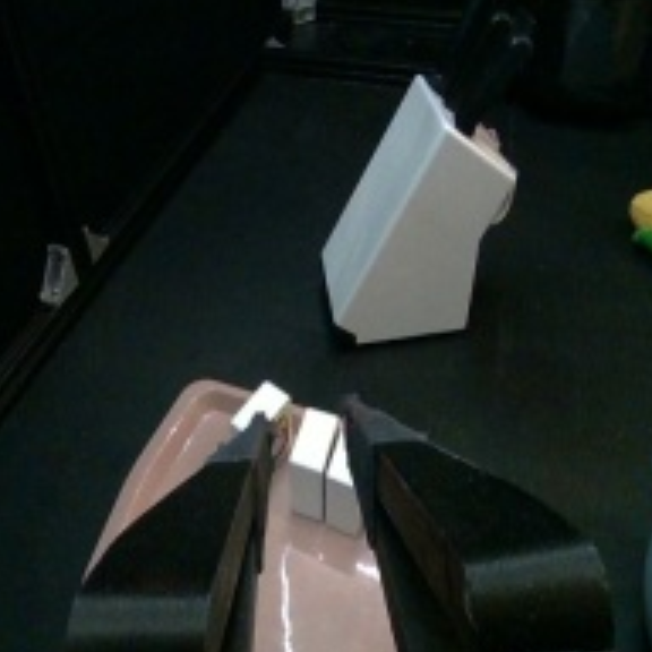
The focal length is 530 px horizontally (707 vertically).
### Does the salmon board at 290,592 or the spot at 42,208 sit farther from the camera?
The more distant is the spot at 42,208.

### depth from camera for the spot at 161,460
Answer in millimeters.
Roughly 379mm.

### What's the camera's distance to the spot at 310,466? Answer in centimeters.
I'd say 33.8cm.

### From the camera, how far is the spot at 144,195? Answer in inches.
I'd say 22.3in.

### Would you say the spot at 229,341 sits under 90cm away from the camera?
yes

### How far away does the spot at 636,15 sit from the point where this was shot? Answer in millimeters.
Close to 669mm.

